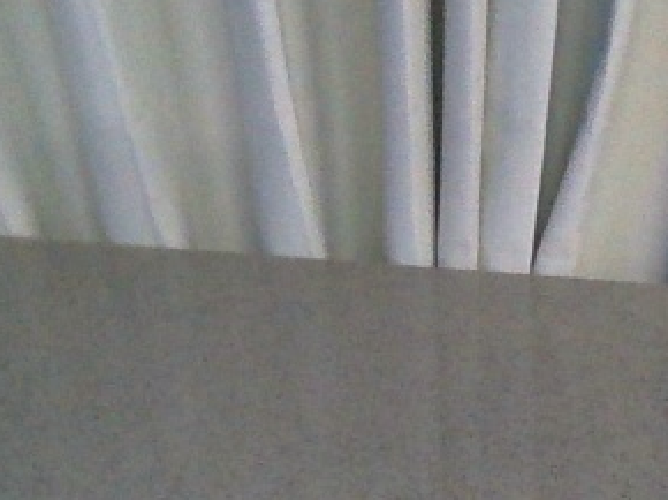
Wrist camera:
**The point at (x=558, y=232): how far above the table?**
4 centimetres.

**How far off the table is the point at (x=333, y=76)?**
14 centimetres.

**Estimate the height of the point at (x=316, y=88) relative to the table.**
13 centimetres.

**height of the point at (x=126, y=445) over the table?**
0 centimetres.

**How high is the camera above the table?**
30 centimetres.

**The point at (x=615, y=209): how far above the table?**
5 centimetres.

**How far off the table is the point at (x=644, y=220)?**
4 centimetres.

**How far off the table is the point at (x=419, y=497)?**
0 centimetres.

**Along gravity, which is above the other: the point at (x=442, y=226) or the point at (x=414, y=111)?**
The point at (x=414, y=111).

